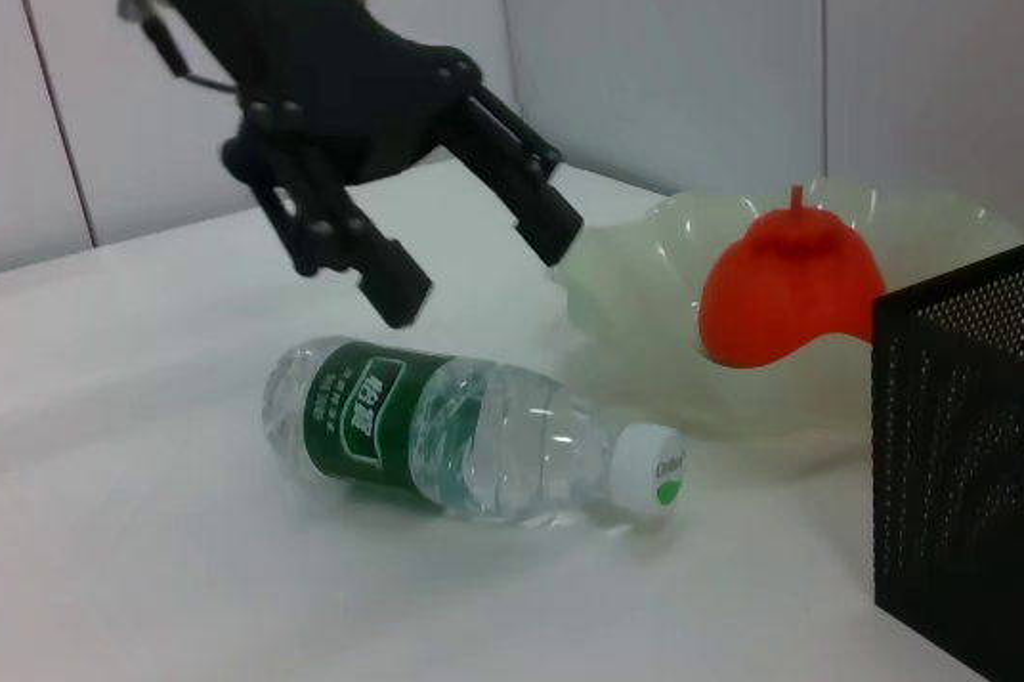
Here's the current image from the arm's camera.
<question>how wide the bottle seen at (488, 440) is, in inches?</question>
<answer>A gripper closing on the bottle seen at (488, 440) needs an opening of about 2.3 inches.</answer>
<question>Range to the fruit plate seen at (631, 277), in inches?</question>
<answer>The depth of the fruit plate seen at (631, 277) is 23.5 inches.</answer>
